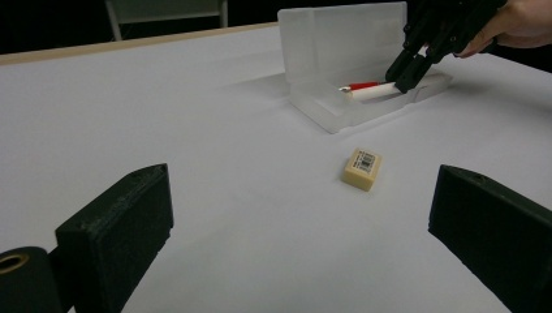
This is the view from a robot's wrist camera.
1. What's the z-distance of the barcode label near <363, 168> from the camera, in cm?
21.4 cm
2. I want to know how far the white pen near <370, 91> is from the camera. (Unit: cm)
31.0 cm
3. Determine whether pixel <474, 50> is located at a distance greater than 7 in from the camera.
Yes
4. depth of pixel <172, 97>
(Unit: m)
0.301 m
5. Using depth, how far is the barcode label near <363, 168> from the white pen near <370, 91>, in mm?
130 mm
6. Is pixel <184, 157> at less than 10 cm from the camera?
No
